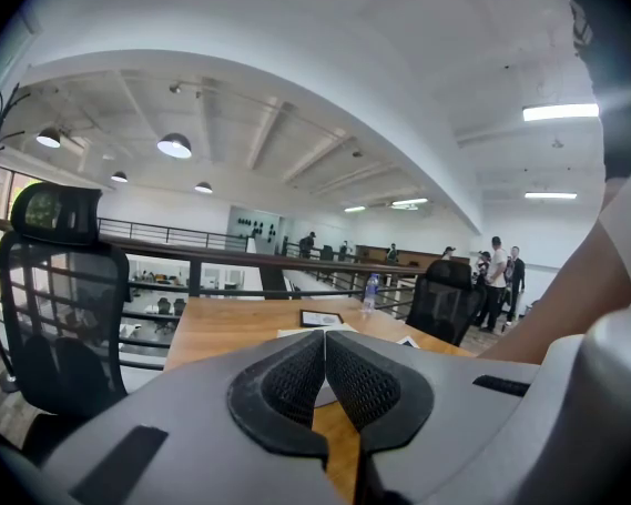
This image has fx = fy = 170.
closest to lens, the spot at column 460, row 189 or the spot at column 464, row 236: the spot at column 460, row 189
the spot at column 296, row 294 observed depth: 1.1 metres
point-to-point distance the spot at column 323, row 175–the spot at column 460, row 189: 3.9 metres
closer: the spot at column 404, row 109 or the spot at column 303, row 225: the spot at column 404, row 109
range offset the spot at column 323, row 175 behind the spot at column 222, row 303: 4.4 metres
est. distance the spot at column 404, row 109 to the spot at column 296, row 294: 2.3 metres
